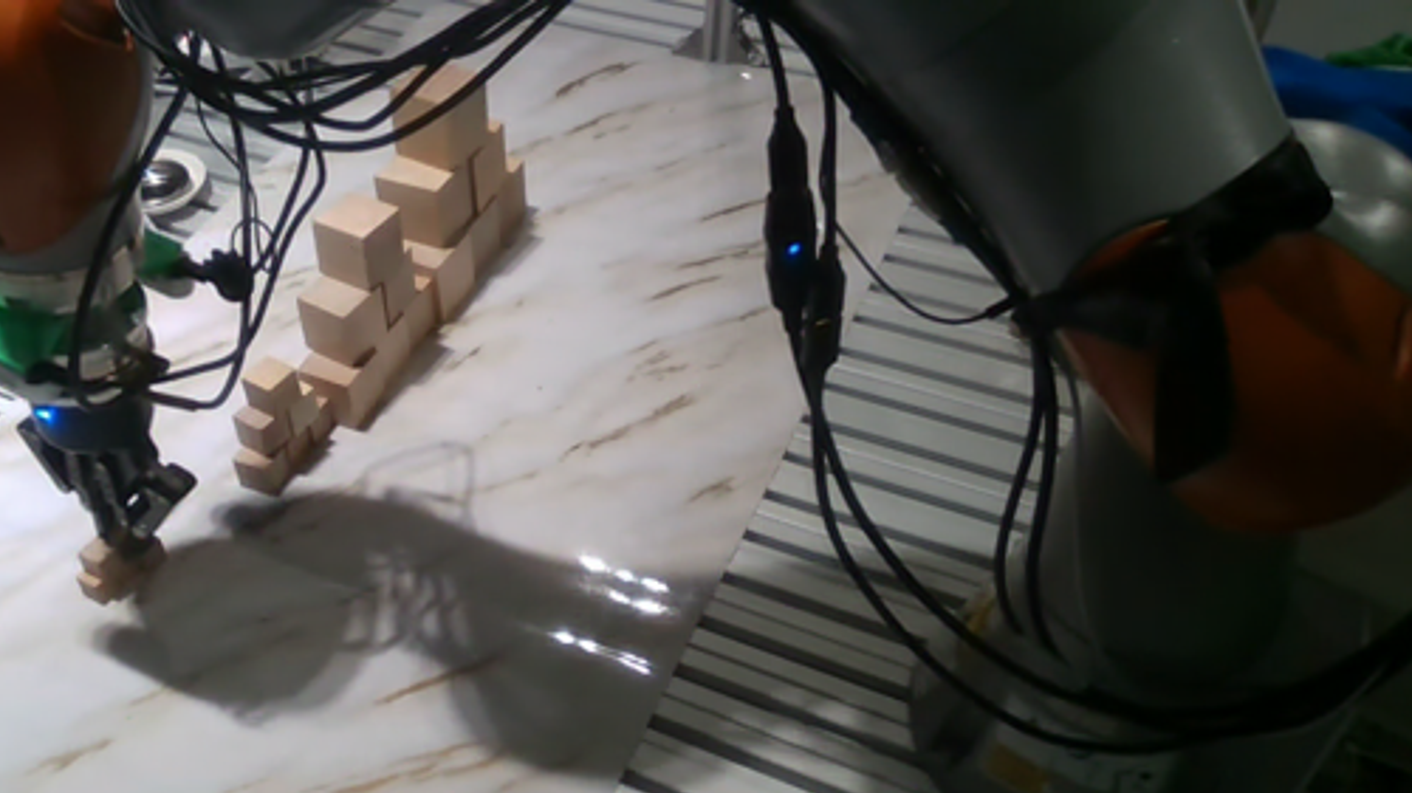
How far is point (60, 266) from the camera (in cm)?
70.5
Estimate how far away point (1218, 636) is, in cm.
64.8
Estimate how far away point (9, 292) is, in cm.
71.7
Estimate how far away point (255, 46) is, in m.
0.57
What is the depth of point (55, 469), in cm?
90.6
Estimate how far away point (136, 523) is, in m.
0.90
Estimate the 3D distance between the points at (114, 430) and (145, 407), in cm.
2.7
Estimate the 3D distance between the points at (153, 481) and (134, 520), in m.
0.05
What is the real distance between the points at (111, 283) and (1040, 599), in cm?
53.9
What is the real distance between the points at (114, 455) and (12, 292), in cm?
16.1
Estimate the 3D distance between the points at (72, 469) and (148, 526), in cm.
6.4
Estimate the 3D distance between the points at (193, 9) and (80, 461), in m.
0.40
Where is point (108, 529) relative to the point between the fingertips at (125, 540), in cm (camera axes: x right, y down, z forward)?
-1.2, -0.8, 0.0
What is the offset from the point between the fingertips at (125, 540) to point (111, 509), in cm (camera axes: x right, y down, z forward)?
-0.8, -2.3, -0.7
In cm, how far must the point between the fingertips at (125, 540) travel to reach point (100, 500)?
3.9
